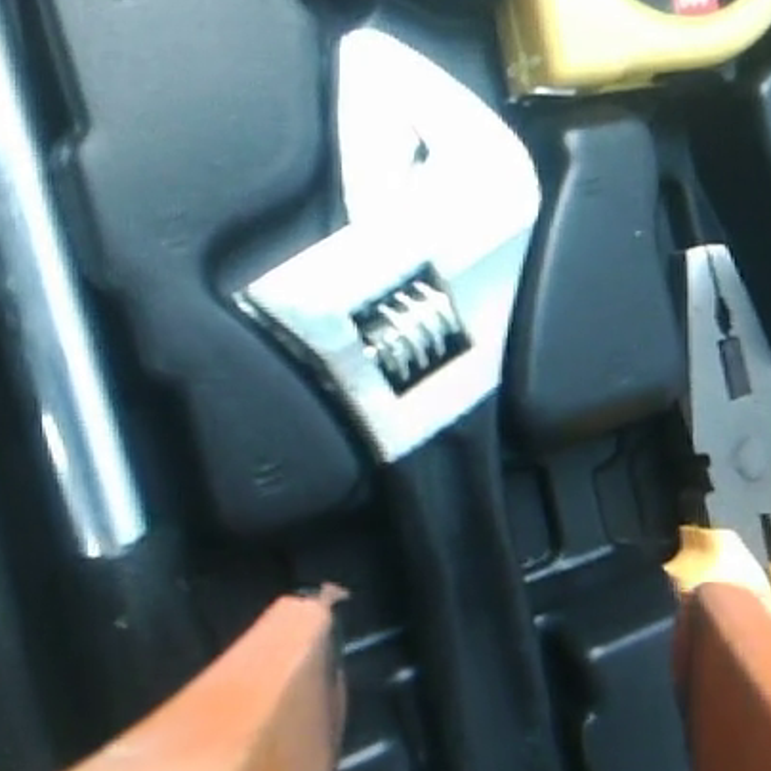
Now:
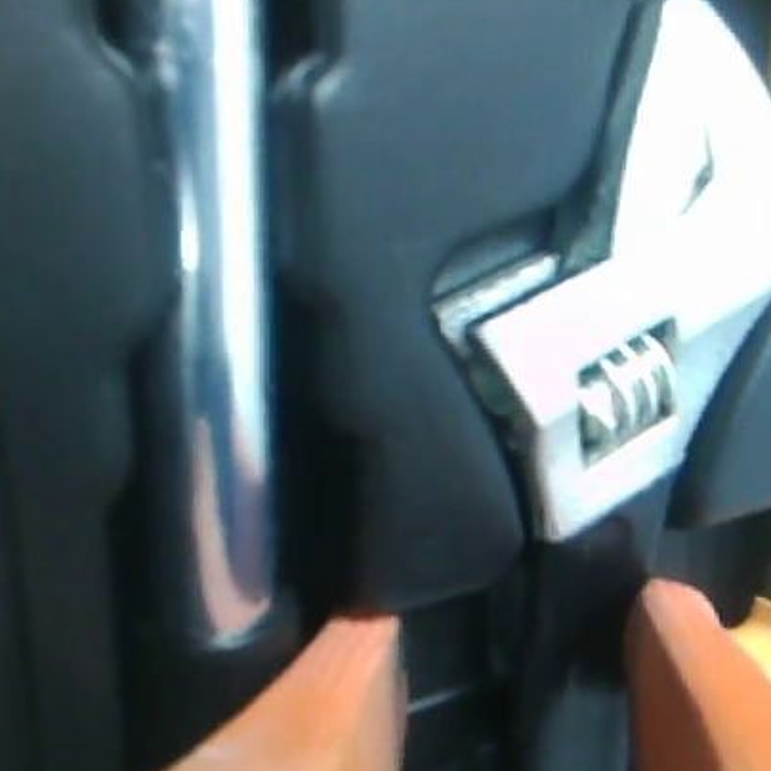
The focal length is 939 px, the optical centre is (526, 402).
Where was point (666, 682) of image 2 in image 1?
on the gripper
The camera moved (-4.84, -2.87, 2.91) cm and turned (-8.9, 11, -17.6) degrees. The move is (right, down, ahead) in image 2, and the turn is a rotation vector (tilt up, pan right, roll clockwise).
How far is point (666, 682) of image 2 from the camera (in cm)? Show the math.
In image 1: it moves with the camera, so can't triangulate
Depth: about 9.9 cm
